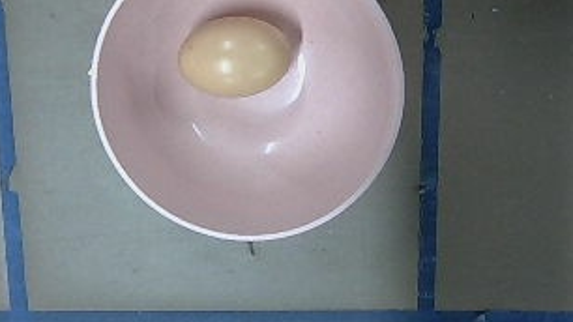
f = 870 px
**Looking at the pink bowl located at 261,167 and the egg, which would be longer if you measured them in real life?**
pink bowl

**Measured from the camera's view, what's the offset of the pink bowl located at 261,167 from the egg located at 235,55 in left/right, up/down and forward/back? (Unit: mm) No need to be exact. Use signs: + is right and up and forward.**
(+11, -59, +32)

